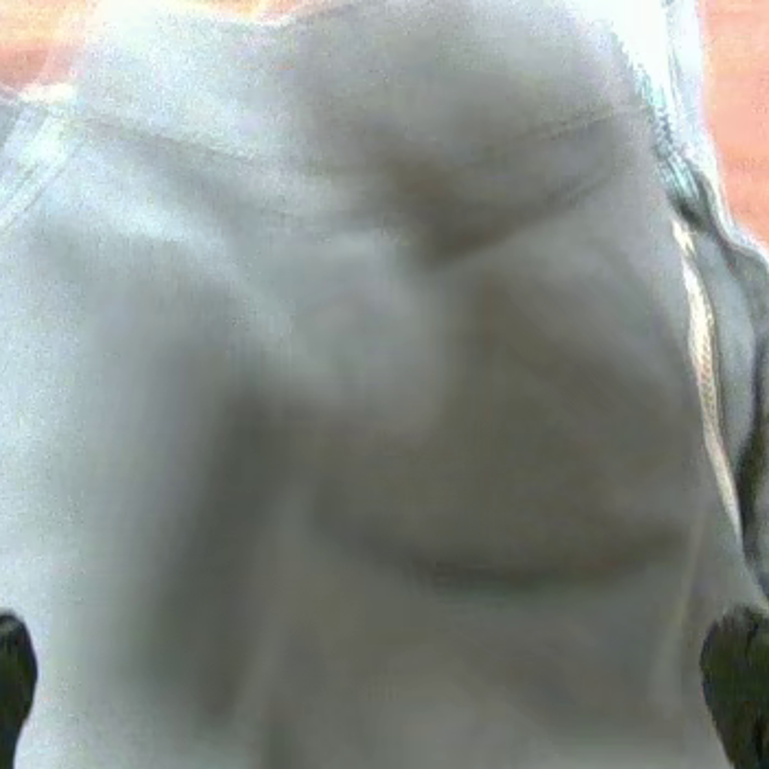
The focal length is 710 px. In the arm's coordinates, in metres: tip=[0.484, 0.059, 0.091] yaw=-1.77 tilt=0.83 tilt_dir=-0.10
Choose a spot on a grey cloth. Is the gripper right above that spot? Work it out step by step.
Grey cloth: at (250, 327)
Spot straight below the gripper: (406, 659)
Offset right in the image ≈ -0.050 m
Offset up in the image ≈ 0.099 m
Image right, in the arm's axes = (cos(yaw), sin(yaw)) = (cos(-1.77), sin(-1.77)) = (-0.198, -0.980)
Image up, in the arm's axes = (-sin(yaw), cos(yaw)) = (0.980, -0.198)
Move = offset right × image right + offset up × image up = -0.050 × (-0.198, -0.980) + 0.099 × (0.980, -0.198) = (0.107, 0.029) m
Target = tip + move = (0.484, 0.059) + (0.107, 0.029) = (0.591, 0.088) m
Distance to move = √(0.107² + 0.029²) = 0.111 m
Lined up (within 0.02 m)? 0.111 ≥ 0.02, so no
